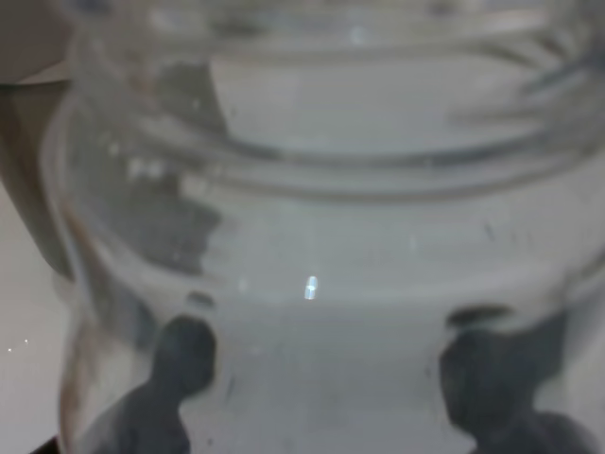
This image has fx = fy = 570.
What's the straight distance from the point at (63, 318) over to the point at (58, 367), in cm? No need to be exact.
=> 2
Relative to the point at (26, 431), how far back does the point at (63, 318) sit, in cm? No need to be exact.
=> 3
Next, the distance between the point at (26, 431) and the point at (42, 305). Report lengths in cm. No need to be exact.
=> 5
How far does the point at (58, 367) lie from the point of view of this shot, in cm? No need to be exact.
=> 19
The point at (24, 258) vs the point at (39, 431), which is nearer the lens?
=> point at (39, 431)
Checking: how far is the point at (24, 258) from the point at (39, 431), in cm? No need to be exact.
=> 7
